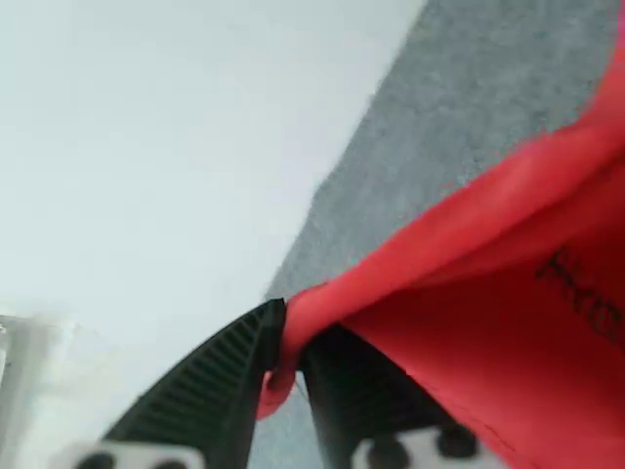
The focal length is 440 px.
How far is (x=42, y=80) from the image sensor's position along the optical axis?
1.175 ft

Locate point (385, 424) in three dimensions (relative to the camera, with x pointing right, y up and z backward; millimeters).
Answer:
(14, -36, -84)

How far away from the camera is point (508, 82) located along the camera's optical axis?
300mm

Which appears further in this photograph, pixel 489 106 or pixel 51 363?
pixel 51 363

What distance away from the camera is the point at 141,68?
0.38 m

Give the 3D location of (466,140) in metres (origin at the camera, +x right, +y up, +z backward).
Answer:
(0.112, 0.069, -0.320)

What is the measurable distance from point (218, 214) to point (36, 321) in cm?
22.9

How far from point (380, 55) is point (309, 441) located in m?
0.36

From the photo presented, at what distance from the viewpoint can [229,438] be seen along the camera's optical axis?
8.3cm

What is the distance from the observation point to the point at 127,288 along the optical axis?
19.23 inches

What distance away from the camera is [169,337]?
54.4cm

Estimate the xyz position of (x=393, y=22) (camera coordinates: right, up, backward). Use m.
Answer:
(0.076, 0.196, -0.408)

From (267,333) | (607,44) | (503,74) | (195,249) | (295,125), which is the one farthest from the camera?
(195,249)

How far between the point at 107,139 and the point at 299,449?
0.33 m

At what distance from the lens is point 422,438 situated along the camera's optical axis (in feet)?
0.25

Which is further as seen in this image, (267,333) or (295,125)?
(295,125)

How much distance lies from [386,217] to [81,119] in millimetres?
276

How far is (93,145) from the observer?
1.305 ft

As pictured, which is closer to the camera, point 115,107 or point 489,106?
point 489,106

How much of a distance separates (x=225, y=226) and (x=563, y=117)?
33.3cm

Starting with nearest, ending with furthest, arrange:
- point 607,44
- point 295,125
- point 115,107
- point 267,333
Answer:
point 267,333 < point 607,44 < point 115,107 < point 295,125

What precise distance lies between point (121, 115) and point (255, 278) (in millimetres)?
232

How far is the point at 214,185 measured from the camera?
0.45 metres
